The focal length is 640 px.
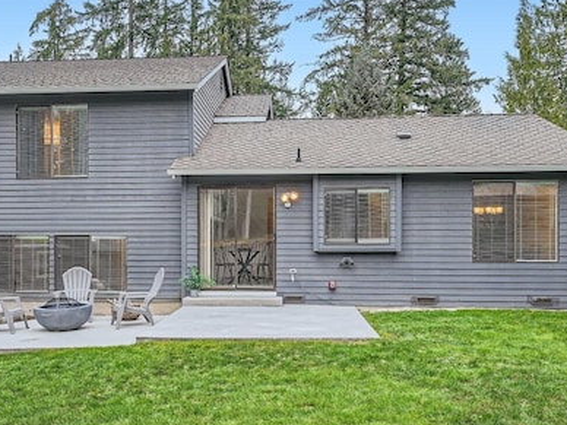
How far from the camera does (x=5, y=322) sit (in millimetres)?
8936

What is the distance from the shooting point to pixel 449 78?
969 inches

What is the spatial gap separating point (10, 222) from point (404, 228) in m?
6.70

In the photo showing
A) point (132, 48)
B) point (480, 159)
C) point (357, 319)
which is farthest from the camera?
point (132, 48)

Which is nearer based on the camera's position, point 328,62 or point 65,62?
point 65,62

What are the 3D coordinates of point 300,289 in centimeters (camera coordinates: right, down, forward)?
(27, 127, 1060)

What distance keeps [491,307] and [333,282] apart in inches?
99.7

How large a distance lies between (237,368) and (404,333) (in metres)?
2.59

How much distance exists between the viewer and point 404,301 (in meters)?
10.6

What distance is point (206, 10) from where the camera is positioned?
81.6ft

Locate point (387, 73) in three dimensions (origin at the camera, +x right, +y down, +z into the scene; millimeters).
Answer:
(3948, -5287, 24667)

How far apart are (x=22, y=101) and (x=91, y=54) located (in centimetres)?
1342

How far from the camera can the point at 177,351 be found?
6.76 meters

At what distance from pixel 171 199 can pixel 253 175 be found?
1.47 m

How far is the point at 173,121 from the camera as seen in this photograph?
10911 millimetres

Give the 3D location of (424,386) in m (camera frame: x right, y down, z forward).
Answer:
(1.14, 1.42, 5.37)

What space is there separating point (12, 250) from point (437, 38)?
1910cm

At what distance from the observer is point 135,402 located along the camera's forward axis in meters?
4.97

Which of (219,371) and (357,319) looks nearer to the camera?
(219,371)

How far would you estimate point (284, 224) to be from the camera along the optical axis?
419 inches

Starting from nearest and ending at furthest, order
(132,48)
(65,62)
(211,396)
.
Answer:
(211,396)
(65,62)
(132,48)

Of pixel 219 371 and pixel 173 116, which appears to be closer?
pixel 219 371

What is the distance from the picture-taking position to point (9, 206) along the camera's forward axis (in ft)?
35.8
